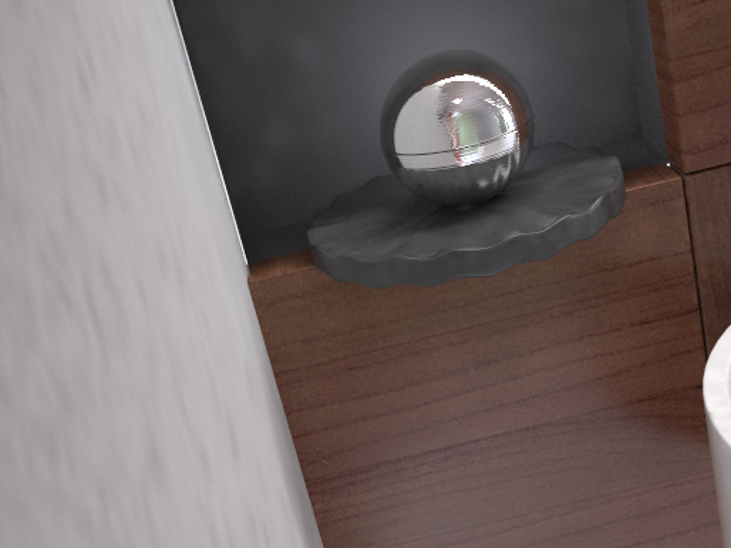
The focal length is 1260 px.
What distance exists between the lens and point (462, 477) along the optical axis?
0.95m

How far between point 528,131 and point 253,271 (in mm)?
221

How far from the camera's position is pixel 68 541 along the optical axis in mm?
322

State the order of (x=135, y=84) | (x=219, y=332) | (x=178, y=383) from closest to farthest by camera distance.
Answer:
(x=178, y=383)
(x=135, y=84)
(x=219, y=332)

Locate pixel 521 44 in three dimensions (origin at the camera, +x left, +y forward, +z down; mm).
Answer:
(-117, 961, -171)

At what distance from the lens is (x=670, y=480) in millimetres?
961

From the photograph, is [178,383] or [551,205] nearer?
[178,383]

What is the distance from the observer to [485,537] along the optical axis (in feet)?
3.17

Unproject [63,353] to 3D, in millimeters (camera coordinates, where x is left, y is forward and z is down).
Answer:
(87, 363, 23)

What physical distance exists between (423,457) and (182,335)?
40 cm

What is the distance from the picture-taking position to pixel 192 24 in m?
0.94

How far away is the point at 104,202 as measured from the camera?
47cm

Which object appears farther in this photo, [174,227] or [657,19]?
[657,19]

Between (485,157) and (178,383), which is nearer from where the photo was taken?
(178,383)

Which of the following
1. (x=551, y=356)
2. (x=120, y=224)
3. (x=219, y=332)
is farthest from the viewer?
(x=551, y=356)

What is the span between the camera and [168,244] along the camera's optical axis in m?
0.59

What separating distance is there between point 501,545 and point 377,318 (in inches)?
8.5

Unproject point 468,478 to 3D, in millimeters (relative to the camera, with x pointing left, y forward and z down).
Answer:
(-78, 948, 155)

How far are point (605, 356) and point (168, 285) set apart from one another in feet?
1.47

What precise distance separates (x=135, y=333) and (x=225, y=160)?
0.52m

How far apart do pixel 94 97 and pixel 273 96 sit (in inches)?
18.2

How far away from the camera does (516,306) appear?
0.91m

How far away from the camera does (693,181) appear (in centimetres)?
88
